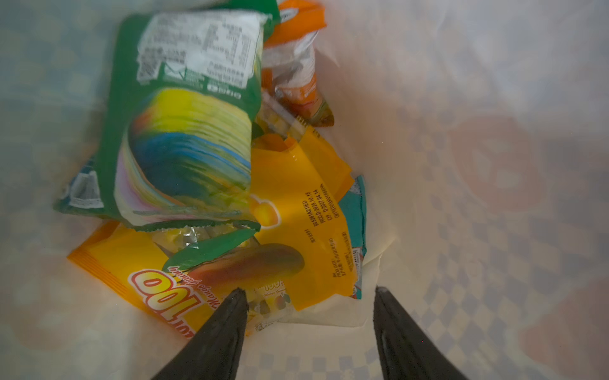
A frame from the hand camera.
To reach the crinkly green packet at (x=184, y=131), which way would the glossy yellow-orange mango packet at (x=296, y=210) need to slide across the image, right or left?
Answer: left
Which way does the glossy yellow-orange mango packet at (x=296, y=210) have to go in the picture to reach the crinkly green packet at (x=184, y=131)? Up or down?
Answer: up
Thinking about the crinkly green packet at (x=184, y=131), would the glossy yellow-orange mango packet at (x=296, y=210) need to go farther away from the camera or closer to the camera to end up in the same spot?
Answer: closer
